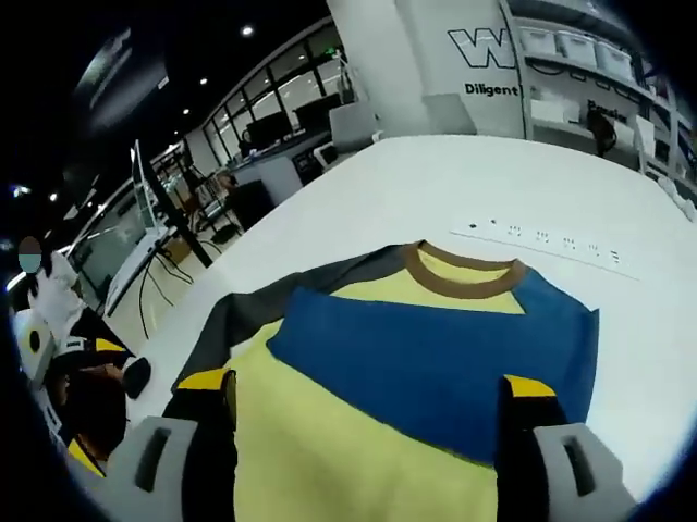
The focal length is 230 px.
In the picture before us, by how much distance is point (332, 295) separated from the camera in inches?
10.34

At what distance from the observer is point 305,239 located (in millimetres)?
389

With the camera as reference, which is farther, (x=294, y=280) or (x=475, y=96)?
(x=475, y=96)

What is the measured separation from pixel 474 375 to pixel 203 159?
679.4 cm

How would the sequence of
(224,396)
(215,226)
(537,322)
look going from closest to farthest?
(224,396) → (537,322) → (215,226)

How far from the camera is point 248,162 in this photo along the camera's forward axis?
2.089 metres

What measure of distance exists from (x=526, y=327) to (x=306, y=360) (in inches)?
8.23

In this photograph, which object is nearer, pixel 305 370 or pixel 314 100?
pixel 305 370

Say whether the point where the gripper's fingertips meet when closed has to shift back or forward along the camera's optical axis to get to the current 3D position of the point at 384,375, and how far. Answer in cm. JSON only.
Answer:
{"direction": "forward", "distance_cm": 4.8}

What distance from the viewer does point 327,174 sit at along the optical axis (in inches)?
25.97

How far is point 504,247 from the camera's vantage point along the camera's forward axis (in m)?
0.245

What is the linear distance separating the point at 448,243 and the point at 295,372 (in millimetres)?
235

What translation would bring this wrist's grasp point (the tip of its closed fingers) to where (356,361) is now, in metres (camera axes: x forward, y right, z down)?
(0.065, -0.015, 0.024)

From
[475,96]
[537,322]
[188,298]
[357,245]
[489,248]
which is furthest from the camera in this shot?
[475,96]

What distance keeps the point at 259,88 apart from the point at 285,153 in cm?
316.0

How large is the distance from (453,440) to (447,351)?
0.248 feet

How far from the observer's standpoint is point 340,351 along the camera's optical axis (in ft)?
0.669

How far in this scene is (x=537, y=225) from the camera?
253mm

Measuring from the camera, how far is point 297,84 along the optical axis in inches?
107.60

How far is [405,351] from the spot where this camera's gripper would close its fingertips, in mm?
65

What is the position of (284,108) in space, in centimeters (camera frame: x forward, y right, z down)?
(319.3, -137.6, -295.5)

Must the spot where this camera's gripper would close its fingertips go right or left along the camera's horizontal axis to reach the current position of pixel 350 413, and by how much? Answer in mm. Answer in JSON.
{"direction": "left", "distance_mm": 20}

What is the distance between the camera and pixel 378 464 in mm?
123

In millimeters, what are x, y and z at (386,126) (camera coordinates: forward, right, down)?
(2011, 255, -1495)

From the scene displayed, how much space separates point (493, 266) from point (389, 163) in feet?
1.531

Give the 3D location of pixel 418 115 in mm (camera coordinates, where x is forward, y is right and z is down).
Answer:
(1789, 553, -1506)
